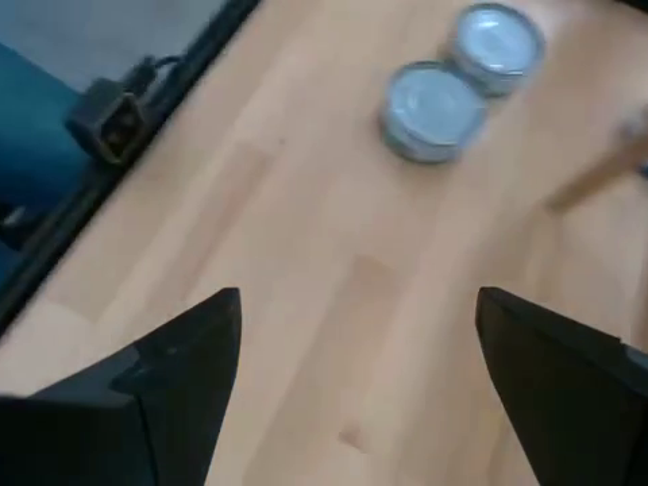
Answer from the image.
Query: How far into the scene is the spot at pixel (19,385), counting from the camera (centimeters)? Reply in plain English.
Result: 28.3 cm, roughly.
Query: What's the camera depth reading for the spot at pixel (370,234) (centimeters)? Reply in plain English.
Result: 35.3 cm from the camera.
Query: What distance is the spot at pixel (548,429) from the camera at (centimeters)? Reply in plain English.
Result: It's roughly 8.0 cm from the lens.
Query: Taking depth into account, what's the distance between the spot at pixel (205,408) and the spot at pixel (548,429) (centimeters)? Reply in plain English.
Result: Approximately 6.4 cm.
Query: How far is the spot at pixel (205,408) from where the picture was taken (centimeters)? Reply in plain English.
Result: 8.4 cm.
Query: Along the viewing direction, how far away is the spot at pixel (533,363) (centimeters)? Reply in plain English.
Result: Close to 8.3 cm.
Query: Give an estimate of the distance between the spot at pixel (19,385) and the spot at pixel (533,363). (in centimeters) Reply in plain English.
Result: About 32.0 cm, straight-line.
